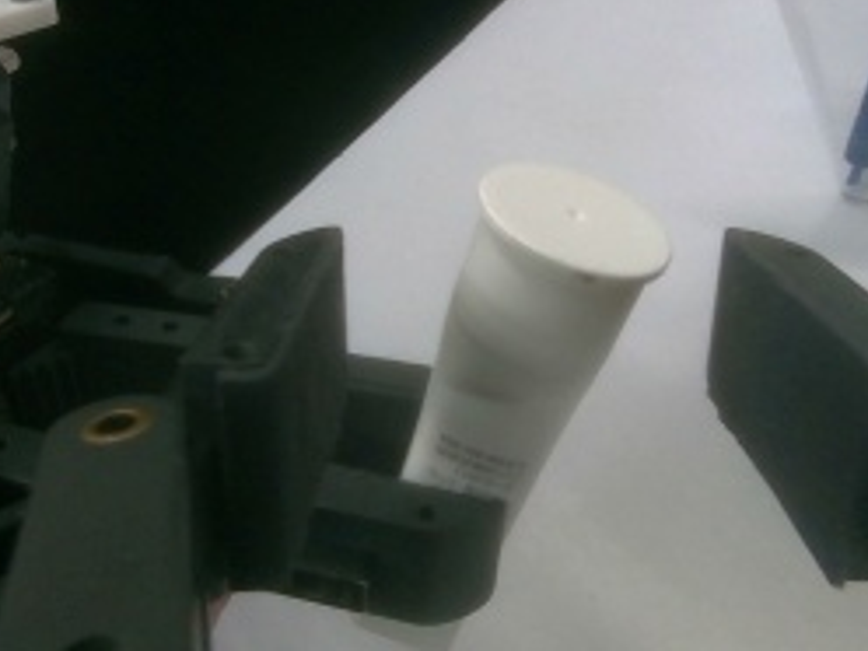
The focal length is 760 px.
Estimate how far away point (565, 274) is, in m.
0.09
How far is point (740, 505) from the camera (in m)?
0.21
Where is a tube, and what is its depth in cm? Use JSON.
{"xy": [544, 299], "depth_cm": 9.3}
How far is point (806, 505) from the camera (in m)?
0.08
